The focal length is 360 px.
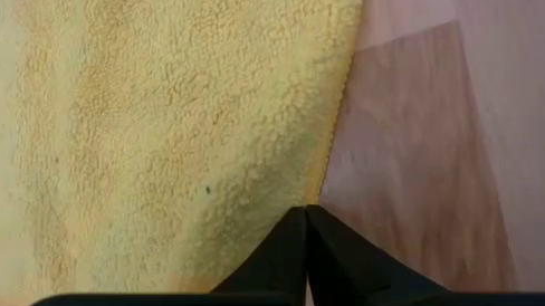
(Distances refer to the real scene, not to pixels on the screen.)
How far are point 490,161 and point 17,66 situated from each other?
0.197 metres

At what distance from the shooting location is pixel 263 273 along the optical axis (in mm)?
65

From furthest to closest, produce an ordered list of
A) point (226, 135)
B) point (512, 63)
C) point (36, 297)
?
point (36, 297) → point (226, 135) → point (512, 63)

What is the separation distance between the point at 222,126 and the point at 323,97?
0.035 metres

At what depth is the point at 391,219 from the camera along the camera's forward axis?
0.324 ft

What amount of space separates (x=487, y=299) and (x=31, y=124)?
186mm

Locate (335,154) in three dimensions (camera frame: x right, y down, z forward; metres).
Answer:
(0.018, 0.001, 0.106)

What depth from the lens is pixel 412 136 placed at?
9.7cm

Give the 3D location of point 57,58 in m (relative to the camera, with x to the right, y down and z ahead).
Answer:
(-0.094, -0.041, 0.156)

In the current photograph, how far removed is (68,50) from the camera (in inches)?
5.99

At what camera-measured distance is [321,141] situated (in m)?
0.107

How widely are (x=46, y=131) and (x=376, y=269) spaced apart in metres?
0.155

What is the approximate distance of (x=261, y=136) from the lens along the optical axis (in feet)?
0.372

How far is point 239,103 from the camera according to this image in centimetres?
11.8

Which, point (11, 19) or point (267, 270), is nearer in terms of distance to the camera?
point (267, 270)

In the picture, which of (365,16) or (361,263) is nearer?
(361,263)

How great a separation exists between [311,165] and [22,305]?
0.515ft

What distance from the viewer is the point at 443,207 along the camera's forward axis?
0.093m

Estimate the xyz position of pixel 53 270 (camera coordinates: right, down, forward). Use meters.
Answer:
(-0.097, 0.052, 0.157)

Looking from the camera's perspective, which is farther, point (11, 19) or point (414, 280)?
point (11, 19)

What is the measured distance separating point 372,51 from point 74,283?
14.9 centimetres

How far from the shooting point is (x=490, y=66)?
90 mm

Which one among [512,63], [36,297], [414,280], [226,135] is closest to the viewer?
[414,280]
